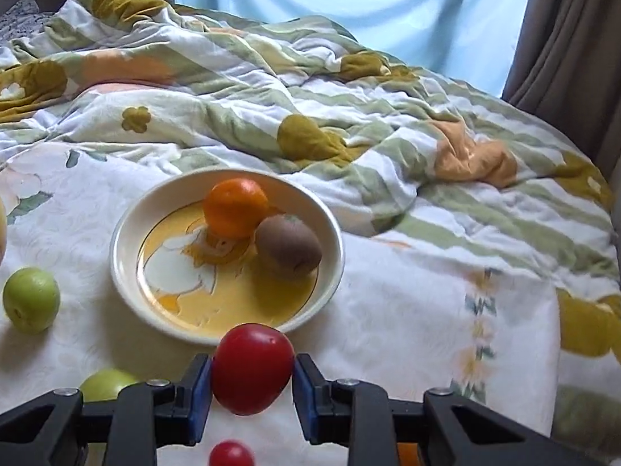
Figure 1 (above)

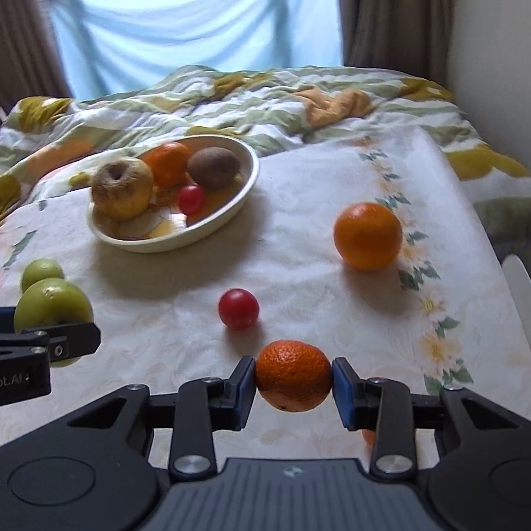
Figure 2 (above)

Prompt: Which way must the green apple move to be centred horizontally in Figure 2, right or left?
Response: Right.

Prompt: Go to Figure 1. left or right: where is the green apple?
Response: Left.

